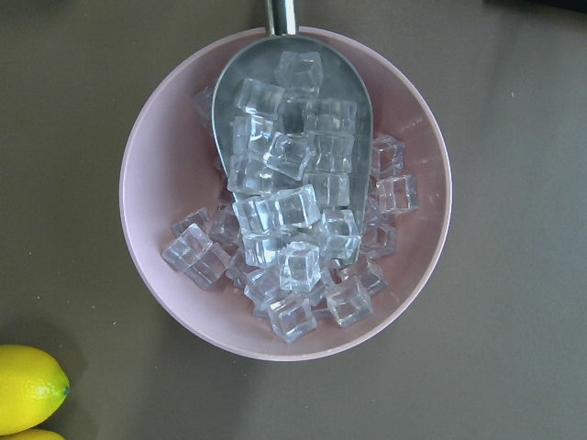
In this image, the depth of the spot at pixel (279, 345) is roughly 27.0 cm.
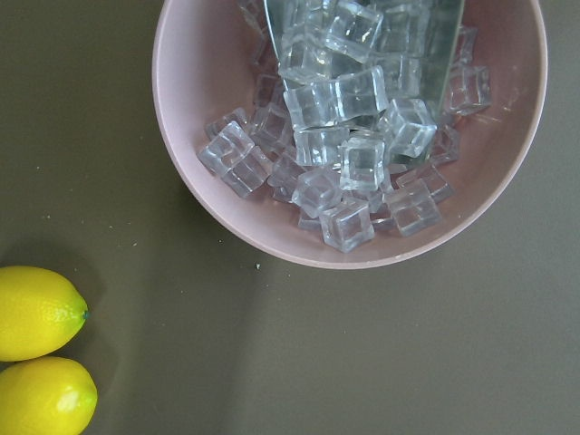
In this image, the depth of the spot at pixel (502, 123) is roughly 23.6 cm.
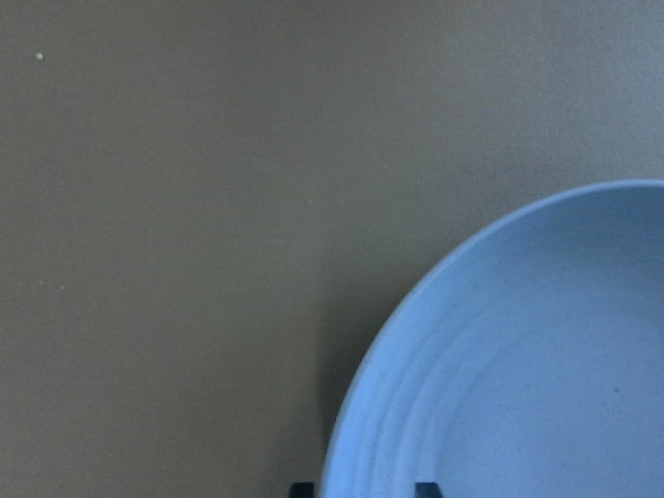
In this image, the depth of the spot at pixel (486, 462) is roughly 17.4 cm.
